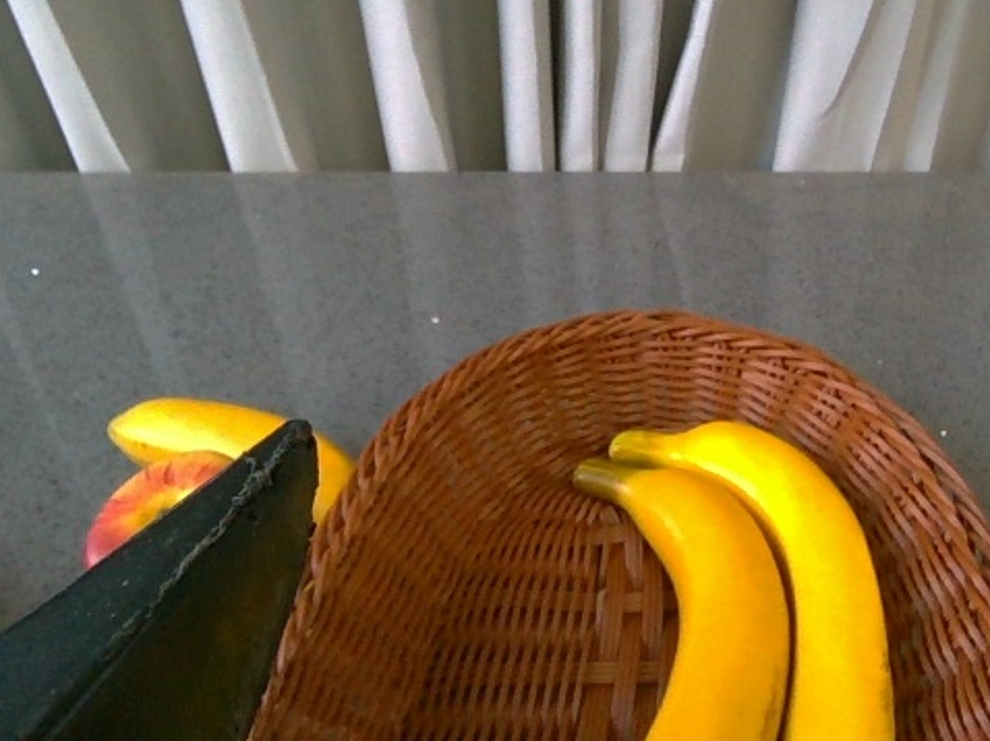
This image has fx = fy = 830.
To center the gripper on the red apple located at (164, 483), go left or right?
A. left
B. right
A

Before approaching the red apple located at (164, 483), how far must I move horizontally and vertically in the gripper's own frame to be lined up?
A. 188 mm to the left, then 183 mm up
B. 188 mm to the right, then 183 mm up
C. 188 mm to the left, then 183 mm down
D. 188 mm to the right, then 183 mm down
C

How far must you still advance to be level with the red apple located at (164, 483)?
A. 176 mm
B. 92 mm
A

